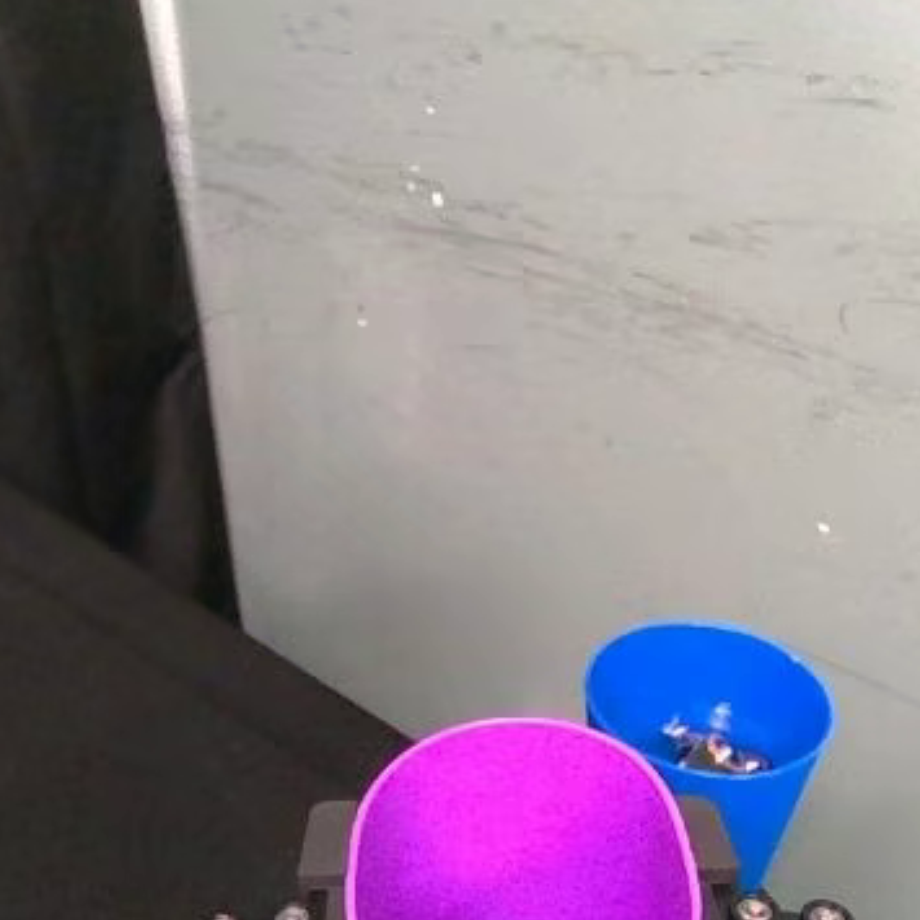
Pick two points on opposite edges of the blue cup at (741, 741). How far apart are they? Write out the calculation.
Real span ~ 6.4 cm
Opposite edges: (638, 629), (798, 803)
Apparent span = sqrt((798 - 638)**2 + (803 - 629)**2) = 236 px
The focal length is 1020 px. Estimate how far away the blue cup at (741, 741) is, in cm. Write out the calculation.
Depth = focal length * real span / apparent span = 1020 * 6.4 / 236 = 27.7 cm
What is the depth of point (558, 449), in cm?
73.0
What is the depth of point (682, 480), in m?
0.661
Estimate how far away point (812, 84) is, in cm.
51.5
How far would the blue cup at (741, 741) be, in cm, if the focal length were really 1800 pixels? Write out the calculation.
Depth = focal length * real span / apparent span = 1800 * 6.4 / 236 = 48.8 cm
